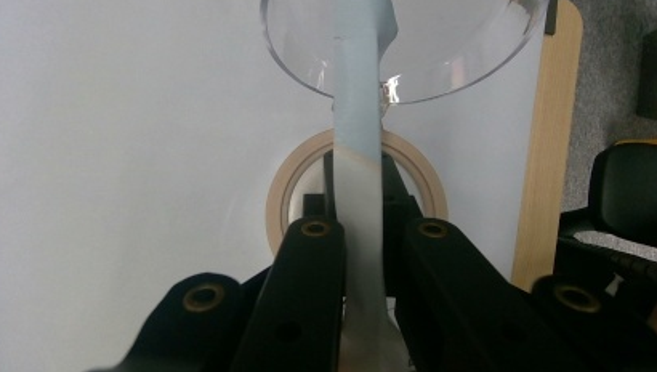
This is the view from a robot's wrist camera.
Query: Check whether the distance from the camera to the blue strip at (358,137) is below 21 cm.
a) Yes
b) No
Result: a) Yes
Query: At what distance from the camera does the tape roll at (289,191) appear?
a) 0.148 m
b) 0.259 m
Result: a) 0.148 m
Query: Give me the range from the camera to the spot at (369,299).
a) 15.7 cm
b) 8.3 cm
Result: b) 8.3 cm
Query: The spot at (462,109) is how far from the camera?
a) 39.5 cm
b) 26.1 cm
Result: b) 26.1 cm
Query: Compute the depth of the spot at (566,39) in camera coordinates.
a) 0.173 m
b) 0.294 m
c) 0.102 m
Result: b) 0.294 m
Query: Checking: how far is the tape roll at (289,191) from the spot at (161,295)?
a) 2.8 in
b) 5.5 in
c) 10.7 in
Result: b) 5.5 in
